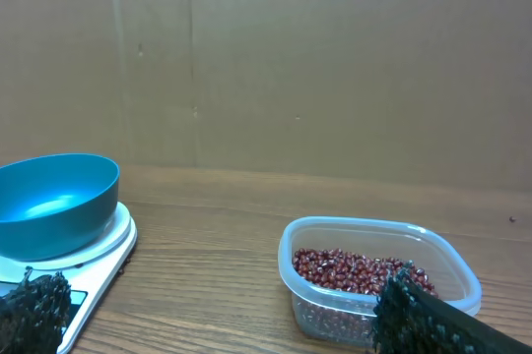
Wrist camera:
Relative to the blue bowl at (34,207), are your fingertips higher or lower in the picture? The fingertips are lower in the picture.
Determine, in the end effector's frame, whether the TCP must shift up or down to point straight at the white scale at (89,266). Move down.
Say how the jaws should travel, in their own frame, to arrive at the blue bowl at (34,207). Go 25.0 centimetres to the left, 13.9 centimetres down and 28.5 centimetres forward.
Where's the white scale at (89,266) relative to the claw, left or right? Left, as far as I can tell.
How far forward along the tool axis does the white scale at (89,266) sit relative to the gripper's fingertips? Estimated 20.1 centimetres.
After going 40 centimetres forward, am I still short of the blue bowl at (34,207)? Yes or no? no
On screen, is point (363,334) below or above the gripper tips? Point (363,334) appears below the gripper tips in the picture.
